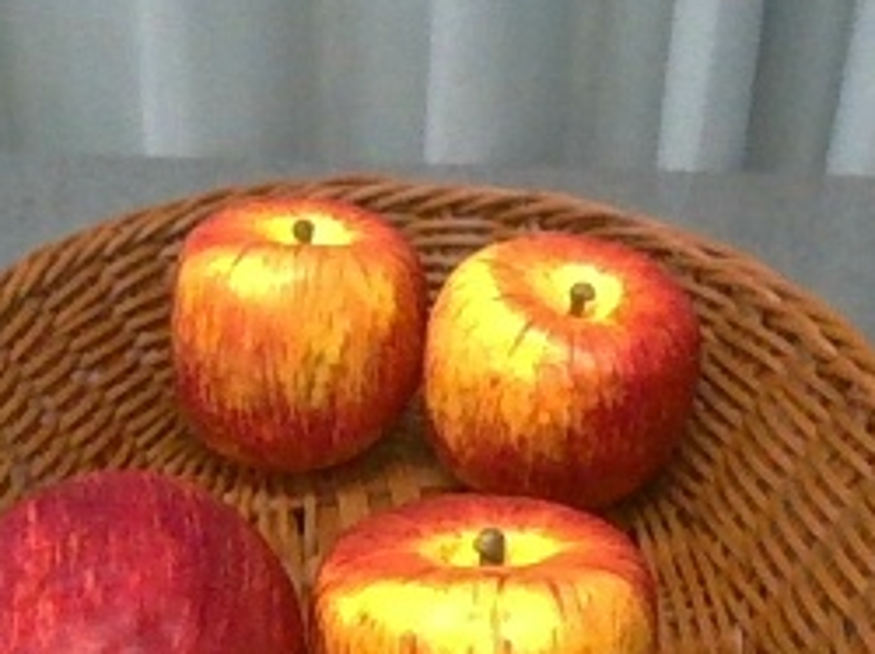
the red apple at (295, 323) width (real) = 6.5 centimetres
